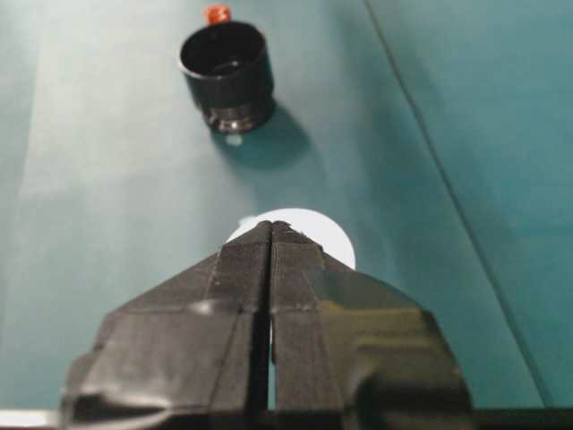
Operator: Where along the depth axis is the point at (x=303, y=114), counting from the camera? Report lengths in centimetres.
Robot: About 48.4cm.
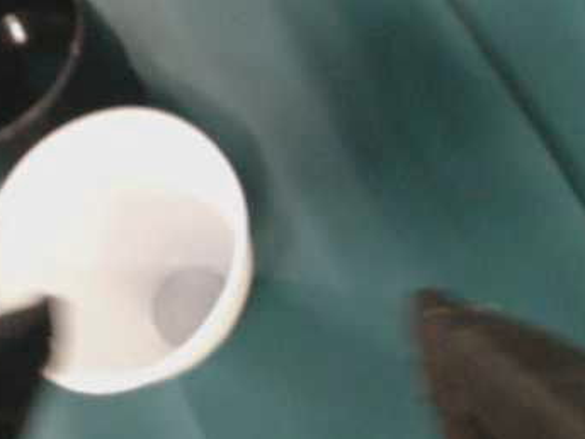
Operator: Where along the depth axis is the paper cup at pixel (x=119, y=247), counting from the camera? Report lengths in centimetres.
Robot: About 34.0cm.
